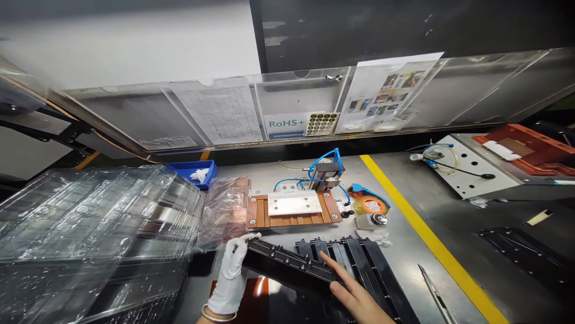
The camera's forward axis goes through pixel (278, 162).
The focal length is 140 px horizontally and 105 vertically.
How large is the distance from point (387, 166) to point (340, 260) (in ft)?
1.946

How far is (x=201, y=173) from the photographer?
63.4 cm

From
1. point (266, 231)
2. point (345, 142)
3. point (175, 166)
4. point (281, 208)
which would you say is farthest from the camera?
point (345, 142)

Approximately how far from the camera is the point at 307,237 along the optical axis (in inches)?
19.57

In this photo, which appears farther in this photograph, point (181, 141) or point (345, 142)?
point (345, 142)

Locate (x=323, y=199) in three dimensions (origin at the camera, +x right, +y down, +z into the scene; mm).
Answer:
(160, 172, 500)

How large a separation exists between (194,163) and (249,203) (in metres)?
0.412

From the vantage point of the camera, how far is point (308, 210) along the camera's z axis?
0.448 meters

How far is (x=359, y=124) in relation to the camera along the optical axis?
545 millimetres

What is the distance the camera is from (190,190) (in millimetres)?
498

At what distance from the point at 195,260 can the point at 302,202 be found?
0.422 metres

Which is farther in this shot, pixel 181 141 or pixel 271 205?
pixel 181 141

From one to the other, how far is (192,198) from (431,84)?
3.916 ft

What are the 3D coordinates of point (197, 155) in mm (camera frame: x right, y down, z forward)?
(-1140, -129, 2007)

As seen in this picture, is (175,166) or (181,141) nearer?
(181,141)

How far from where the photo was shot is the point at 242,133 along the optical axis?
0.559 meters

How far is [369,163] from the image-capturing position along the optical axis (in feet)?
2.356

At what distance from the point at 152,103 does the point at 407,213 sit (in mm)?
1001

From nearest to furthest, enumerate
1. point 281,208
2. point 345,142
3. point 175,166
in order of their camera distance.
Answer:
point 281,208
point 175,166
point 345,142

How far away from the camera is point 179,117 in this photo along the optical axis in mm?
473

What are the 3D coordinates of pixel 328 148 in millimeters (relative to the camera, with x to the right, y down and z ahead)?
(750, -284, 2099)

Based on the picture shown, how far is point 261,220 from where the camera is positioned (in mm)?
461

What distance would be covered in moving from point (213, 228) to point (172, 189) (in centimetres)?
20.7
